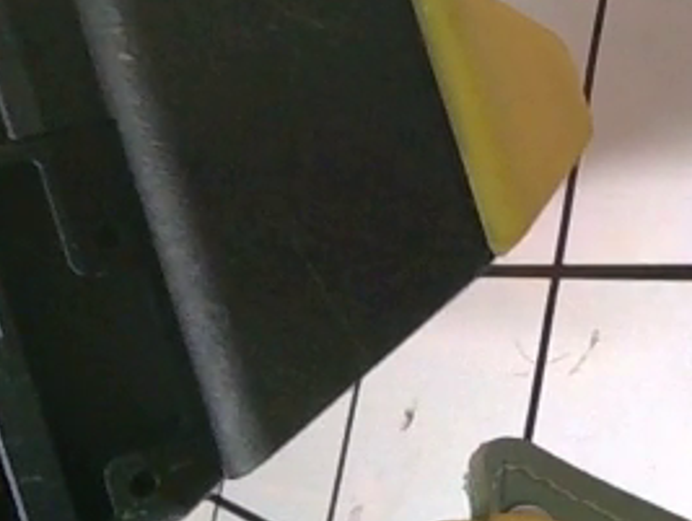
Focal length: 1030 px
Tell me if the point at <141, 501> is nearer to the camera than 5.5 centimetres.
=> Nope.
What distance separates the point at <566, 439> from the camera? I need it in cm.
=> 26.3 centimetres.
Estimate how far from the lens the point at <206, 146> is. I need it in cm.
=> 10.6 centimetres.
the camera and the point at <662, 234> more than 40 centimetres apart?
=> Nope.
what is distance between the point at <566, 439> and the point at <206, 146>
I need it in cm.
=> 18.2 centimetres.
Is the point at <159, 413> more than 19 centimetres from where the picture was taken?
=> Nope.
